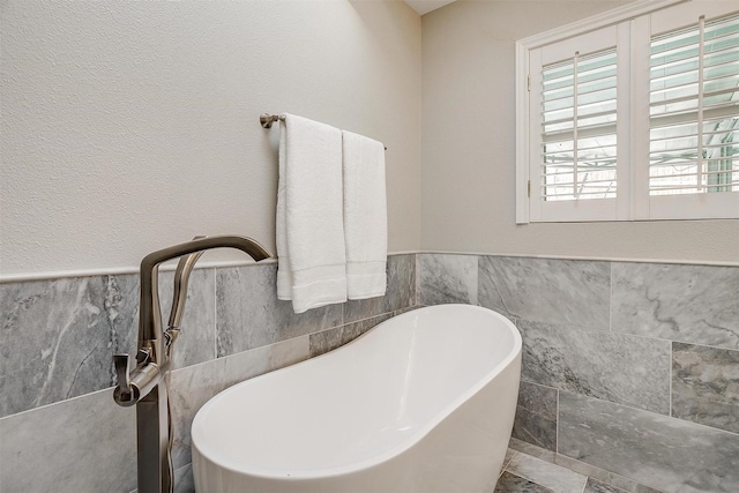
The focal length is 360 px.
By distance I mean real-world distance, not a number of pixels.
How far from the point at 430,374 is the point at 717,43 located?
1809mm

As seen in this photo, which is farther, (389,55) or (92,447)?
(389,55)

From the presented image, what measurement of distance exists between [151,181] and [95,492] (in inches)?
32.9

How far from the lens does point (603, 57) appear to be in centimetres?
163

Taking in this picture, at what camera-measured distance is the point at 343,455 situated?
136cm

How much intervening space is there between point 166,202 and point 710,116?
6.62ft

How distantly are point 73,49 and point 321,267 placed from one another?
0.94 metres

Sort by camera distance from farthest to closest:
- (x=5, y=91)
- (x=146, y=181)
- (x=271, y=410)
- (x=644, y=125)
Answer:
1. (x=644, y=125)
2. (x=271, y=410)
3. (x=146, y=181)
4. (x=5, y=91)

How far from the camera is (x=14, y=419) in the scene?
0.79 meters

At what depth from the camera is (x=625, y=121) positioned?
1.57m

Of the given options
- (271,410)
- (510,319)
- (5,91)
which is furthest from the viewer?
(510,319)

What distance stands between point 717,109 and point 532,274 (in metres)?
0.95

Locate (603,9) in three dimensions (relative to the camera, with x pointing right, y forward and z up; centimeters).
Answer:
(105, 161, 107)

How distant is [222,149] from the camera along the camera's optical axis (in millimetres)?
1221

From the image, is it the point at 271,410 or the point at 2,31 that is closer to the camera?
the point at 2,31

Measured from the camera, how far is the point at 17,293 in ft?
2.66

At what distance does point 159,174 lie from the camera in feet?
3.49

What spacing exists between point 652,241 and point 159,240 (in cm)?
187

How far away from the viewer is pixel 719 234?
4.51 ft

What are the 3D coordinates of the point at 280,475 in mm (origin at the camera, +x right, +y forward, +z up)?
(-183, 731, -467)

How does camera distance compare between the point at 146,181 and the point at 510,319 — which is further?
the point at 510,319

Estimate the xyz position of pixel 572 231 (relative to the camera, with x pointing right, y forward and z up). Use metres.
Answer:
(0.96, 1.70, 0.07)

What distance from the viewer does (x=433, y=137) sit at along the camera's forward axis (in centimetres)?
218
